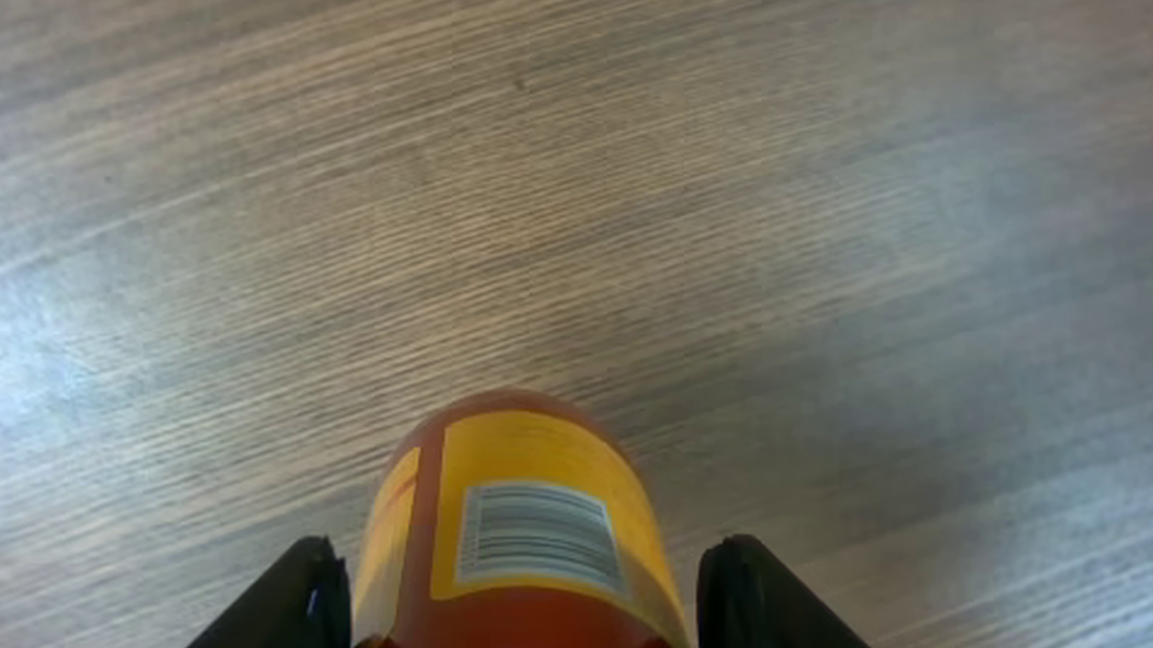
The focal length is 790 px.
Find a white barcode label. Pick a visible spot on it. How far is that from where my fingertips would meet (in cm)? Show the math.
Where the fingertips would meet: at (524, 581), depth ≈ 9.5 cm
White barcode label: at (537, 533), depth ≈ 10.5 cm
Ahead = object depth − fingertip depth = 10.5 − 9.5 = 1.0 cm
Right of the fingertips ≈ 0.2 cm
Down from the fingertips ≈ -0.3 cm
Straight-line distance = √(ahead² + right² + down²) = √(1.0² + 0.2² + (-0.3)²) = 1.1 cm
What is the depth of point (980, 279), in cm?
28.7
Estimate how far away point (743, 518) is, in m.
0.28
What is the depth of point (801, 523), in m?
0.28
